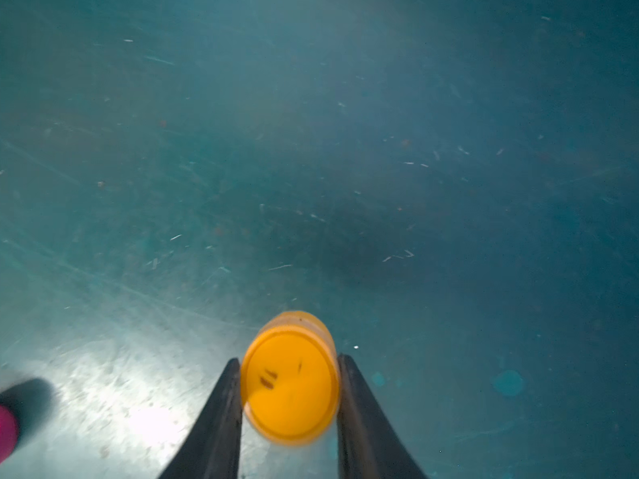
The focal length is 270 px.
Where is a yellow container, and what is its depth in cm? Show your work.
Position in the image: (290, 376)
Opposite edges: (240, 378), (339, 378)
Size in the image = 339 - 240 = 99 px
Physical size: about 2.9 cm
Depth = focal length * physical size / size in the image = 270 * 2.9 / 99 = 7.9 cm
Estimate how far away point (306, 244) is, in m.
0.18
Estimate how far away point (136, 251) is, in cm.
17.6
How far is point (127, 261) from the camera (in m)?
0.18
